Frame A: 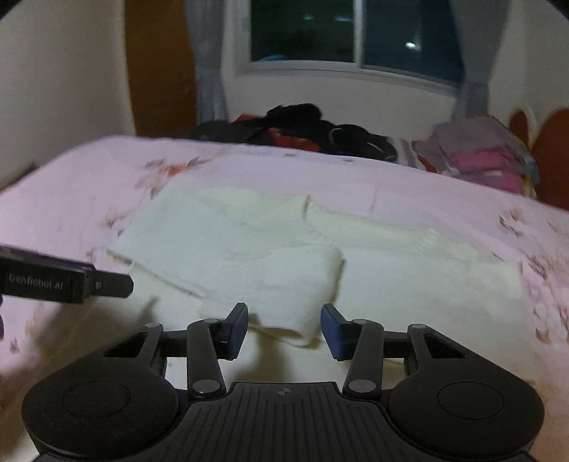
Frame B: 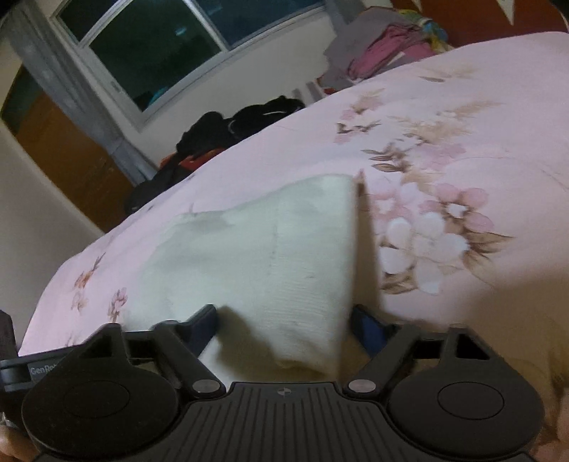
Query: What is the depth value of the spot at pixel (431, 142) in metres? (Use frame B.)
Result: 0.194 metres.
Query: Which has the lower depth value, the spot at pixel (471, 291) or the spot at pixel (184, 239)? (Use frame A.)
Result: The spot at pixel (471, 291).
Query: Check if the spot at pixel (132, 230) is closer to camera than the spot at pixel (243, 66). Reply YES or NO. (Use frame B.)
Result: YES.
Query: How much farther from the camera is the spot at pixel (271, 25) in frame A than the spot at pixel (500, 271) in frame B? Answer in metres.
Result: 1.339 metres.
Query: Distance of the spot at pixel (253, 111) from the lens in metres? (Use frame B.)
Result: 1.078 metres.
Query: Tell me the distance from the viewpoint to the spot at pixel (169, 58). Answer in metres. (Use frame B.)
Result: 1.407 metres.
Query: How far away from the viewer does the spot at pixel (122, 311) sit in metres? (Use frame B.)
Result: 0.287 metres.
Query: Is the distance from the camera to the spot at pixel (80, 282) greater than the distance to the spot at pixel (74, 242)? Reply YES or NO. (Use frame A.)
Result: NO.
